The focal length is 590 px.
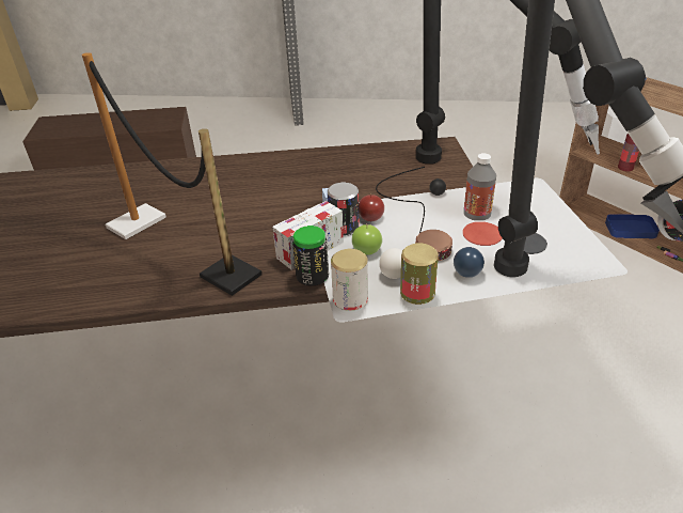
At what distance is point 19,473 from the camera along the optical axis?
1694 mm

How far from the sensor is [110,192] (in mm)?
1626

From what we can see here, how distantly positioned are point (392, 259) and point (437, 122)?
549mm

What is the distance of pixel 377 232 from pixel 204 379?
917mm

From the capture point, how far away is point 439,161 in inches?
67.18

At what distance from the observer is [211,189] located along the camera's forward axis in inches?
46.35

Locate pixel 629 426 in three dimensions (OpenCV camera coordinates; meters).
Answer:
(0.853, 0.505, 1.727)

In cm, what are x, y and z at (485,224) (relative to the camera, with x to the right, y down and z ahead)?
(35.2, -7.7, 144.0)

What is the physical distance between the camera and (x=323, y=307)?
2193 millimetres

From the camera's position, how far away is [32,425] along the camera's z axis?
5.983ft

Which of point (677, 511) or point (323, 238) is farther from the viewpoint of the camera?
point (677, 511)

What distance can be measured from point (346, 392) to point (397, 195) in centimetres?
67.8

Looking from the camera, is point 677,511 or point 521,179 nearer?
point 521,179

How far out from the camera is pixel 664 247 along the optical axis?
2.370m

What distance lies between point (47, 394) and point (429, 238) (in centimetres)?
135.3

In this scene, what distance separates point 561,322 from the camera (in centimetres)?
208.3

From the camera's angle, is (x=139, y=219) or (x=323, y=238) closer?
(x=323, y=238)

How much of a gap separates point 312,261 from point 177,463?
2.752 ft

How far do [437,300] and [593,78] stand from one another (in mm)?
557

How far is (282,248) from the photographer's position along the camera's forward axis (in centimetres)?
132.2

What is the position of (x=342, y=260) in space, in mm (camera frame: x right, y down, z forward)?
(2, 7, 1177)
